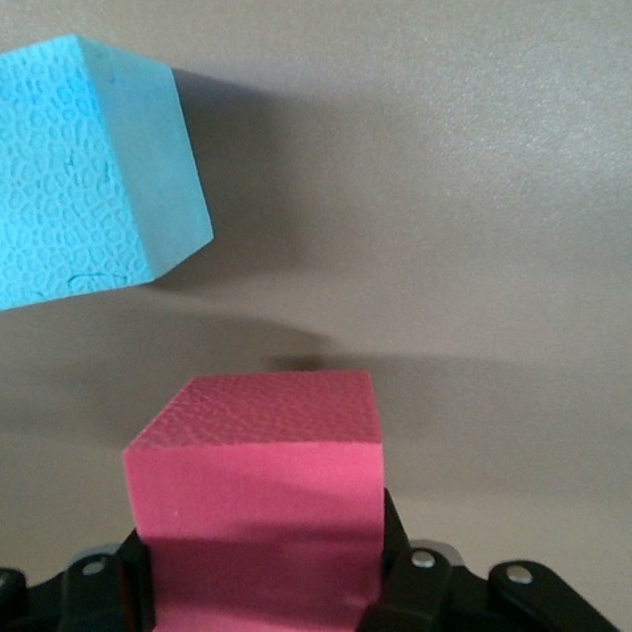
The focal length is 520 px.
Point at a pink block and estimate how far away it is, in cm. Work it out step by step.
Pixel: (255, 474)
Edges: (132, 504), (383, 504)
Size in pixels = 383 − 132 = 251 px
True size ≈ 5.5 cm
Depth = focal length × true size / size in pixels = 520 × 5.5 / 251 = 11.4 cm
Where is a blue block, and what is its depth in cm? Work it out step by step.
Pixel: (39, 158)
Edges: (12, 52), (73, 294)
Size in pixels = √((73 − 12)² + (294 − 52)²) = 250 px
True size ≈ 5.7 cm
Depth = focal length × true size / size in pixels = 520 × 5.7 / 250 = 11.9 cm
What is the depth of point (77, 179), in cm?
12.2
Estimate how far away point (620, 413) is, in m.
0.200
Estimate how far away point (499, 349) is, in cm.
19.5
